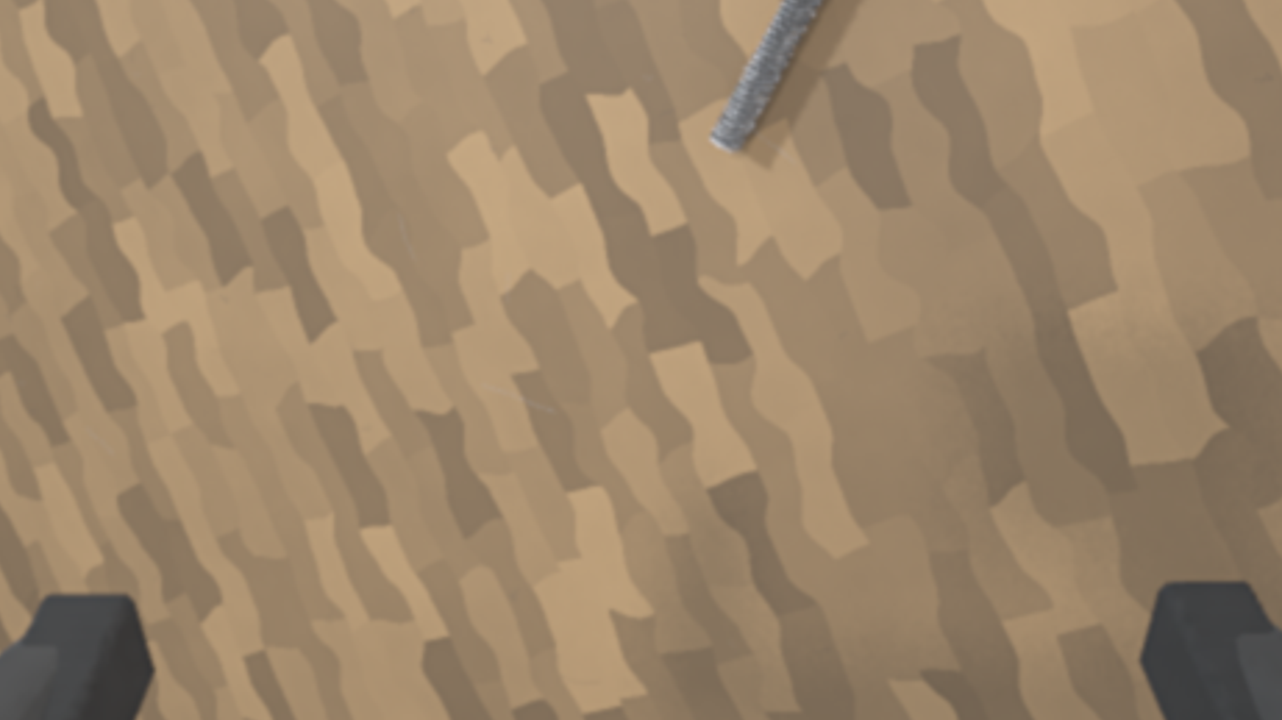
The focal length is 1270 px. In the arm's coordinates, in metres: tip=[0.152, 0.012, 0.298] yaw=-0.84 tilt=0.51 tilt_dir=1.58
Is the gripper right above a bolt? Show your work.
Bolt: at (791, 20)
Going straight down, the gripper lands at: (1021, 161)
Gap right in the image ≈ -0.070 m
Gap up in the image ≈ 0.044 m
Image right, in the arm's axes = (cos(yaw), sin(yaw)) = (cos(-0.84), sin(-0.84)) = (0.667, -0.745)
Image up, in the arm's axes = (-sin(yaw), cos(yaw)) = (0.745, 0.667)
Move = gap right × image right + gap up × image up = -0.070 × (0.667, -0.745) + 0.044 × (0.745, 0.667) = (-0.014, 0.081) m
Target = tip + move = (0.152, 0.012) + (-0.014, 0.081) = (0.138, 0.093) m
Length of the move = √((-0.014)² + 0.081²) = 0.082 m
Lined up (within 0.02 m)? 0.082 ≥ 0.02, so no
